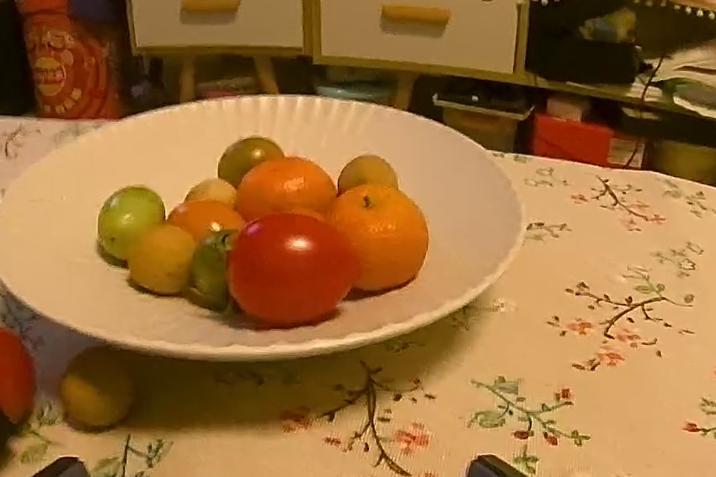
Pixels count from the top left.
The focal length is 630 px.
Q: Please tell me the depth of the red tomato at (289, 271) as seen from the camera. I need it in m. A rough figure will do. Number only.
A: 0.18
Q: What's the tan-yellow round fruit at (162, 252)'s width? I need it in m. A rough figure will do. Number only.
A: 0.02
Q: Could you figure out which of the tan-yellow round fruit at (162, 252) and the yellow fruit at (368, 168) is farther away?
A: yellow fruit
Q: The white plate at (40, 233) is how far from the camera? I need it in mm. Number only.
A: 232
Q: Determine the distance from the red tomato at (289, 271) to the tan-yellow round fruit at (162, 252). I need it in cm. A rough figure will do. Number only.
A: 6
